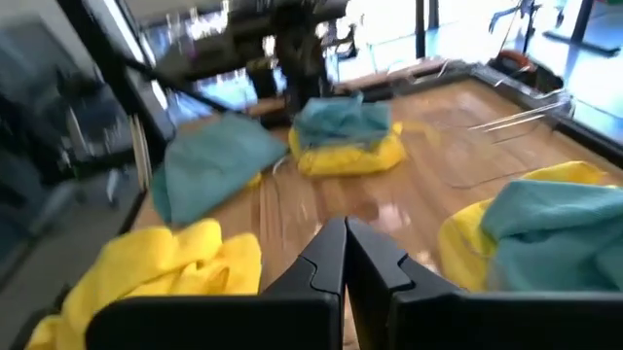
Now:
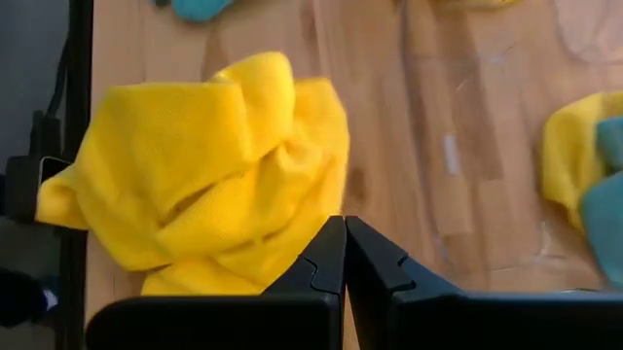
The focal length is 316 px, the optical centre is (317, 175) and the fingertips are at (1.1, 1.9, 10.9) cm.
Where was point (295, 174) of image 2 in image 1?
[194, 275]
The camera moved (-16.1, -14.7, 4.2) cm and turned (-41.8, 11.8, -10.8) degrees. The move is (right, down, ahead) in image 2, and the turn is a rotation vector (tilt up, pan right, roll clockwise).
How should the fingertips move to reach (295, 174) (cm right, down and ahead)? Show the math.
Same point in image 1: (194, 275)
Lens distortion: small
Corrected for the turn = (194, 275) rotated by (41.8, -11.8, 10.8) degrees = (100, -9)
Shift in x = 100 - 295 = -195 px
Pixels from centre = 100 - 317 = -217 px
Depth = (focal length × move right - pixels from centre × move ahead) / shift = (316 × (-16.1) - (-217) × 4.2) / (-195) = (-5087.6 - (-911.4)) / (-195) = -4176.2 / (-195) = 21.4 cm
Right of the camera = (x - centre x) × depth / focal length = (295 - 317) × 21.4 / 316 = -1.5 cm
Down from the camera = (y - centre y) × depth / focal length = (174 - 175) × 21.4 / 316 = -0.1 cm
Offset = (right, down, depth) - fingertips = (-1.5, -0.1, 21.4) - (1.1, 1.9, 10.9) = (-2.6, -2.0, 10.5) cm
Would the fingertips close on that exact spot? no
